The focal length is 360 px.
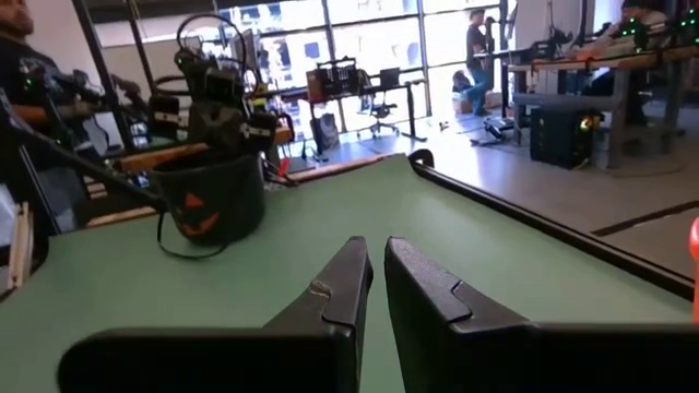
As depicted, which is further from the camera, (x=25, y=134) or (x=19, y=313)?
(x=25, y=134)

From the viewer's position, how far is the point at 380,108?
4.18 m

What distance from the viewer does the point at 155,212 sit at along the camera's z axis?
2.440 ft

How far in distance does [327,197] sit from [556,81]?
3.58 meters

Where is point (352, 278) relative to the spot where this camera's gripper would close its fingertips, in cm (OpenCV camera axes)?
(-1.0, -0.1, -3.3)

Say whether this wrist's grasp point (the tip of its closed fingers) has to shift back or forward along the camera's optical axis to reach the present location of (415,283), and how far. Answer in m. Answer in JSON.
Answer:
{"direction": "back", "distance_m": 0.034}

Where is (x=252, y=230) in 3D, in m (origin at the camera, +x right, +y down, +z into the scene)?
(-0.156, 0.056, 0.582)

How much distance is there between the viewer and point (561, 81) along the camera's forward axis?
11.030ft

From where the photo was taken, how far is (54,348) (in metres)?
0.38

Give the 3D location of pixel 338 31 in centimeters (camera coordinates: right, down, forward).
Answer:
(-11.2, -185.4, 397.2)

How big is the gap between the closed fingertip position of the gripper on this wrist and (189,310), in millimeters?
370

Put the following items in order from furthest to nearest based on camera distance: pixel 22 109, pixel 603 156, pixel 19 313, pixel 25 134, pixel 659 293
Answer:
pixel 603 156 > pixel 22 109 > pixel 25 134 > pixel 19 313 > pixel 659 293

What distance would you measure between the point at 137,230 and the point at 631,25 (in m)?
3.68

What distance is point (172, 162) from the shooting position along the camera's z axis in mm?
567

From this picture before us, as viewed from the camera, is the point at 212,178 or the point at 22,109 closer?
the point at 212,178

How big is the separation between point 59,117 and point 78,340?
1.44m

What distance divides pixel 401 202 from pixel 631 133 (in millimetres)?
3620

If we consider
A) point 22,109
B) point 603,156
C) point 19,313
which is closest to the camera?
point 19,313

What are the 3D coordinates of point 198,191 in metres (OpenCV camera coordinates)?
(-0.222, -0.007, 0.526)

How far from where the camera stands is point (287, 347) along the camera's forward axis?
3.4 centimetres

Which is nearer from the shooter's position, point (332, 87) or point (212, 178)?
point (212, 178)

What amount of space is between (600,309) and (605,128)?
11.511 ft

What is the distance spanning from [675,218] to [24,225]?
9.649 feet

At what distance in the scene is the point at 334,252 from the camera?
0.48 meters

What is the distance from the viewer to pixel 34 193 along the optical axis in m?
0.61

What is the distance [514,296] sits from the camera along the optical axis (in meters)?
0.36

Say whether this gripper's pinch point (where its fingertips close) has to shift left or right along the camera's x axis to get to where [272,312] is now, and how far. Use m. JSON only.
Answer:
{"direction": "left", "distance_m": 0.091}
